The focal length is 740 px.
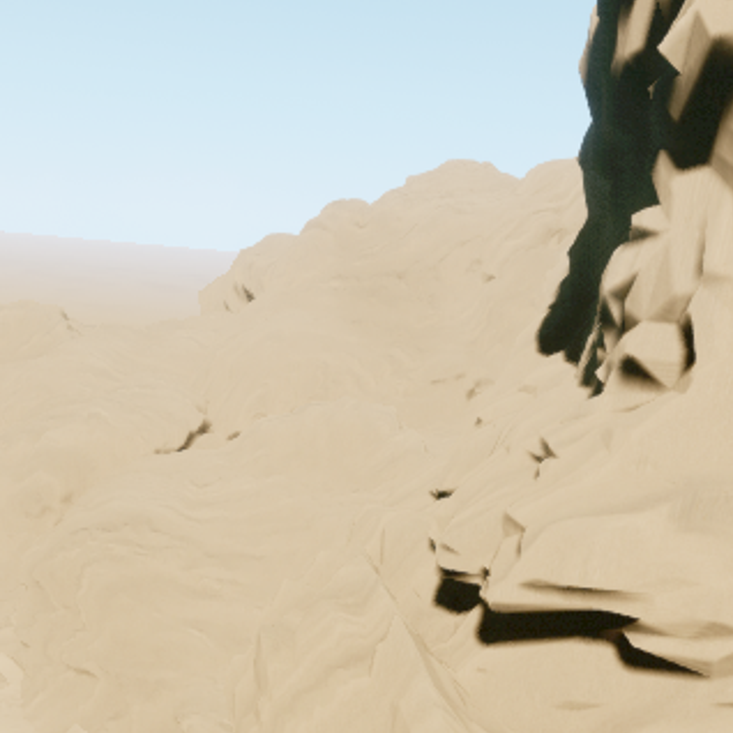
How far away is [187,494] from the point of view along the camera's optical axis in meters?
34.2

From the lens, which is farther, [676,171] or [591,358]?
[591,358]

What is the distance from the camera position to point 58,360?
45537 mm

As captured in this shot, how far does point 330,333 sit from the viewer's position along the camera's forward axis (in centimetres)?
4335

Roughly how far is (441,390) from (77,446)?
20152 mm

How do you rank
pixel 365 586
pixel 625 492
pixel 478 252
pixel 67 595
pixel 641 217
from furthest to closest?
1. pixel 478 252
2. pixel 67 595
3. pixel 365 586
4. pixel 641 217
5. pixel 625 492

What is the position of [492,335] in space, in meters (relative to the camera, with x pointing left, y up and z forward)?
(-6.81, 1.47, 42.67)

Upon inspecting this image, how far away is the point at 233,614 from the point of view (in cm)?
2953

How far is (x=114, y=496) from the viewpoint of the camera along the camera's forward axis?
33.0 metres

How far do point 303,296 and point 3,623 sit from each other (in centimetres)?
2583

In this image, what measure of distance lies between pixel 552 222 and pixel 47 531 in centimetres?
3229

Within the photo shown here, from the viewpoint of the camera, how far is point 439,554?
461 inches

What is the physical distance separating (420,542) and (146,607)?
19.8m

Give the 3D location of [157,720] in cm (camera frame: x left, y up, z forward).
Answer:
(842, -1427, 2759)

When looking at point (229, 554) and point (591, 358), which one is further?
point (229, 554)

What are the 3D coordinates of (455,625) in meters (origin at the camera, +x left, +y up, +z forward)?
(-1.52, -4.61, 12.75)

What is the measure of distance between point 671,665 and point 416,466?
22198mm

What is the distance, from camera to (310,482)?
33.6 m

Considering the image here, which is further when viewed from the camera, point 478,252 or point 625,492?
point 478,252

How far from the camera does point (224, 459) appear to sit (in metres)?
36.2

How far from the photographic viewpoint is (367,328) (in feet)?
146

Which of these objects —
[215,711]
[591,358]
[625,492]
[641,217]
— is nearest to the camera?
[625,492]

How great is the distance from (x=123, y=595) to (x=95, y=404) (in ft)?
42.2
